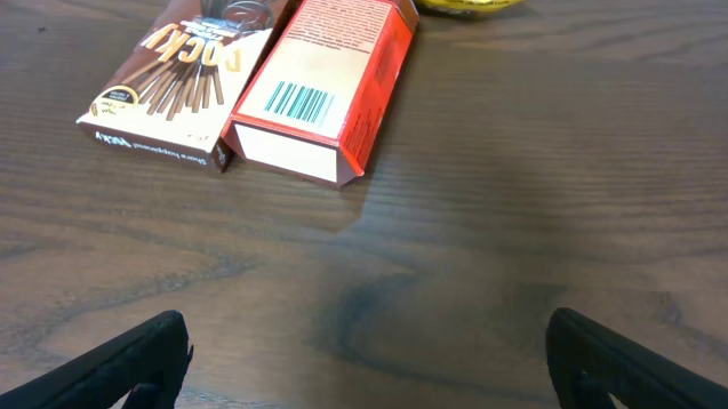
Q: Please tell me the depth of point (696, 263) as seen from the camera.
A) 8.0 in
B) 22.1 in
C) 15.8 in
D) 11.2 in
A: A) 8.0 in
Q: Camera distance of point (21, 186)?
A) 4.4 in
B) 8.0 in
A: B) 8.0 in
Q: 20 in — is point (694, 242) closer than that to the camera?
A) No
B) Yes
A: B) Yes
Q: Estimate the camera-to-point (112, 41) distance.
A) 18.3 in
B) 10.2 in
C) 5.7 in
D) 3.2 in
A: B) 10.2 in
